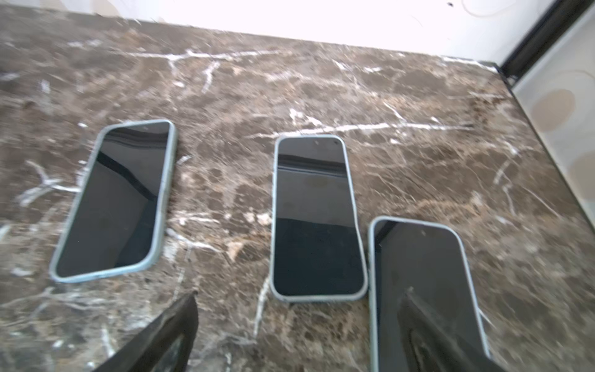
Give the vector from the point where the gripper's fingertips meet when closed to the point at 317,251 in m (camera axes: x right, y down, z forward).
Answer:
(0.017, 0.000, 0.073)

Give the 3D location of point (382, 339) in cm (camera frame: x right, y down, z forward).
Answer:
(5.7, 9.7, 13.9)

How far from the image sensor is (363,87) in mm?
291

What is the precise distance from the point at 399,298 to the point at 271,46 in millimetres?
363

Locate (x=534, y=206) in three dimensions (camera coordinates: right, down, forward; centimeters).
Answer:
(23.3, 2.0, 20.4)

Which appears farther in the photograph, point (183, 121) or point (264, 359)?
point (183, 121)

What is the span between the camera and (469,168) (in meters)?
0.225

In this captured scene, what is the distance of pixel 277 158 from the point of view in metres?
0.213

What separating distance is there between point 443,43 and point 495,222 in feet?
1.043

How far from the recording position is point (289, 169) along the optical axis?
206 millimetres

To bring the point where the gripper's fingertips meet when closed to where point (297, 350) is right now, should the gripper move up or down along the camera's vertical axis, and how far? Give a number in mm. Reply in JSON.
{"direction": "down", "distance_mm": 56}

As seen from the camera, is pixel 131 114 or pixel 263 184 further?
pixel 131 114

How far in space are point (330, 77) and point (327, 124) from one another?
0.092 m

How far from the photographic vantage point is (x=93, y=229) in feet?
0.567

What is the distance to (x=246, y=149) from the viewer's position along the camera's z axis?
23.1 cm

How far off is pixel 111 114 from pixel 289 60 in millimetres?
244

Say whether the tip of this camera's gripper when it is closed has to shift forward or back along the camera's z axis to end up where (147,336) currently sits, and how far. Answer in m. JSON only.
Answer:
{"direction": "back", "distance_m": 0.027}

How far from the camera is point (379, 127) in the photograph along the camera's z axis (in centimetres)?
25.4

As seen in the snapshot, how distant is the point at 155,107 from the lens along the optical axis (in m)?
0.259

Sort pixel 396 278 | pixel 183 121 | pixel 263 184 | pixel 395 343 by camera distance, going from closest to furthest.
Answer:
pixel 395 343, pixel 396 278, pixel 263 184, pixel 183 121

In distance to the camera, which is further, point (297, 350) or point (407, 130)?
point (407, 130)

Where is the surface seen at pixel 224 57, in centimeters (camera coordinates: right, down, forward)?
(-11.1, -18.2, 31.8)

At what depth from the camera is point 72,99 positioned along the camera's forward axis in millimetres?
260

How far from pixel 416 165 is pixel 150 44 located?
422mm

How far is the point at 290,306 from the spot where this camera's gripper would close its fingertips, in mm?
71

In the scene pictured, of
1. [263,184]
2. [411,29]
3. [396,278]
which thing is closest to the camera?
[396,278]

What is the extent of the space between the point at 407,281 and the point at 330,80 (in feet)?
0.833
